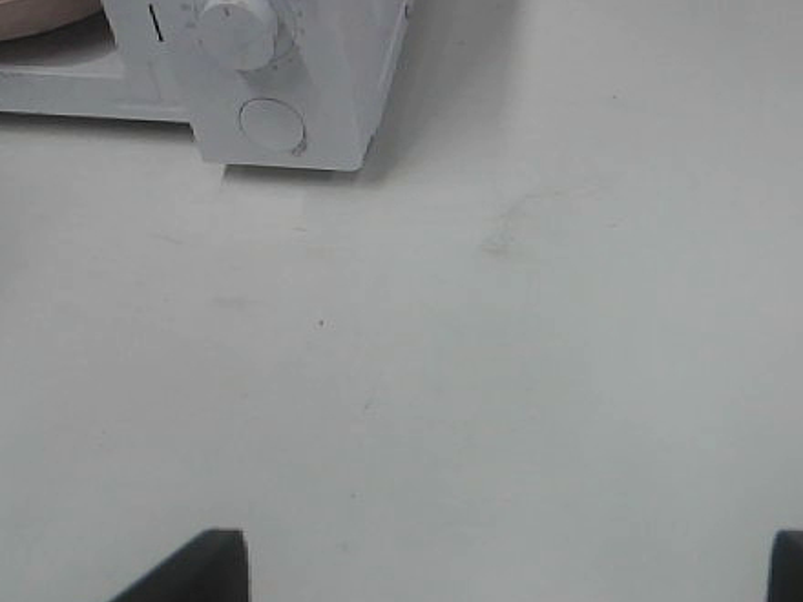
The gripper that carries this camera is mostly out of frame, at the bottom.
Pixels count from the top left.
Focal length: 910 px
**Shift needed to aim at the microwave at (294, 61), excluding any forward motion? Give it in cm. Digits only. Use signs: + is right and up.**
[-10.1, +4.7]

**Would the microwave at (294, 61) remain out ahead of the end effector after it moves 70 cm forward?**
No

